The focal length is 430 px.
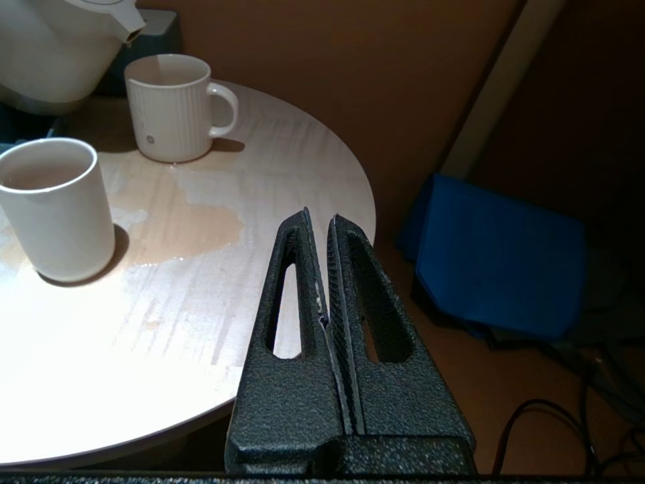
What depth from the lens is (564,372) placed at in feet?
2.312

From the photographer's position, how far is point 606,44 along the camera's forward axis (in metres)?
0.649

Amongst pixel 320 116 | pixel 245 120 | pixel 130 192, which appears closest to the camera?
pixel 130 192

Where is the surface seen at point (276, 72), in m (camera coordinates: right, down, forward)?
(-0.077, -0.277, 0.705)

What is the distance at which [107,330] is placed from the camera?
12.56 inches

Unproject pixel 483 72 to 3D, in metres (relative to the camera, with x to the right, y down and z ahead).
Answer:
(0.262, -0.279, 0.730)

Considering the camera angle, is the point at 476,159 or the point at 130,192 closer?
the point at 130,192

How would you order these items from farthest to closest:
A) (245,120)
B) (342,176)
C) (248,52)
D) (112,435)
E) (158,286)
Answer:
(248,52), (245,120), (342,176), (158,286), (112,435)

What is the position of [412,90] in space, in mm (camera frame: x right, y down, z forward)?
(151, -256, 746)

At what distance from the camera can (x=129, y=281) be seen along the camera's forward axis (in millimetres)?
357

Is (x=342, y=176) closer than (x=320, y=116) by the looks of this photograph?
Yes

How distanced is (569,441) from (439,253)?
0.317m

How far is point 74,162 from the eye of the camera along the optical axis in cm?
33.6

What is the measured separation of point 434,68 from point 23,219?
0.640 m

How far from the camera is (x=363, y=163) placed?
0.843 metres

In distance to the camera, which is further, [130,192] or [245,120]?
[245,120]

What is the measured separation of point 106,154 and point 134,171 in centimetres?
5.5

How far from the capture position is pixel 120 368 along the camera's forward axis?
0.973 ft

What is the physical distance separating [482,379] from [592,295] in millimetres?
260

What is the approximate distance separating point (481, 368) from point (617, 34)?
51.9 cm

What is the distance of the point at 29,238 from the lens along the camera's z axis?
1.006 feet

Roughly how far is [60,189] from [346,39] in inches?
20.75

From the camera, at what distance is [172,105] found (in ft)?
1.465
